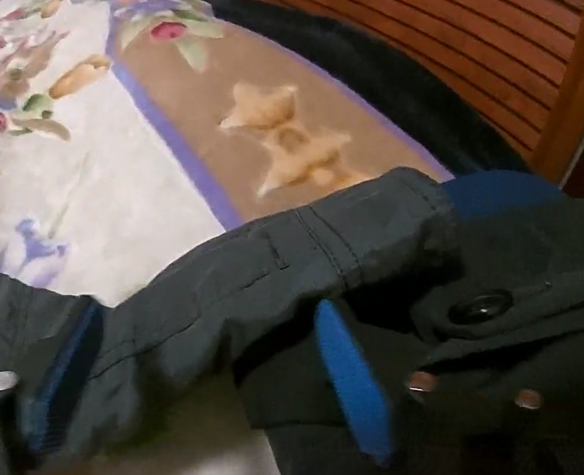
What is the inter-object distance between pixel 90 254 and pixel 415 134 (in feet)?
0.832

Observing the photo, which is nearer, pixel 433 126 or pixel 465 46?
pixel 433 126

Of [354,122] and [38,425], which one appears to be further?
[354,122]

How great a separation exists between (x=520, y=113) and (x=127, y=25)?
0.475m

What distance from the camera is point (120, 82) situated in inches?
14.42

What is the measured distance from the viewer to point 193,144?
1.000 ft

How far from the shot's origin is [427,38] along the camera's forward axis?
1.327 feet

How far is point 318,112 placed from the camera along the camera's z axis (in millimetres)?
302

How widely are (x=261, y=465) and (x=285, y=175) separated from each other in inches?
7.42

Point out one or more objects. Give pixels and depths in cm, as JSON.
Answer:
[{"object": "sleeve", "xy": [214, 310], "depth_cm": 12.7}]

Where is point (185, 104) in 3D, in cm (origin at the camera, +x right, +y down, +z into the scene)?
(-9.2, -11.8, 33.0)

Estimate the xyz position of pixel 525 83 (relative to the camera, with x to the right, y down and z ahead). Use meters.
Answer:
(0.245, -0.143, 0.329)

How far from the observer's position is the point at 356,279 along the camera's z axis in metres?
0.128

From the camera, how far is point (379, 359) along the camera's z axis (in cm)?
8.6

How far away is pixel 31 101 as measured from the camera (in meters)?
0.373

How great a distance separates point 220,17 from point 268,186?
26.1 centimetres

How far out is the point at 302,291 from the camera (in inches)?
4.98

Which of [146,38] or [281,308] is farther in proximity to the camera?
[146,38]
